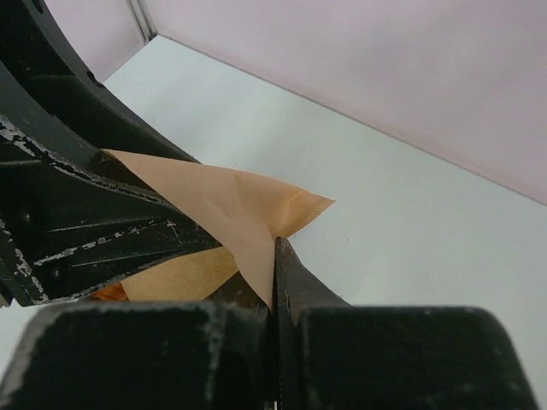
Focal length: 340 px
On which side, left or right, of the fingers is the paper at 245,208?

left

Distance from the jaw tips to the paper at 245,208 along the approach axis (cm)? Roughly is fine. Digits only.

1

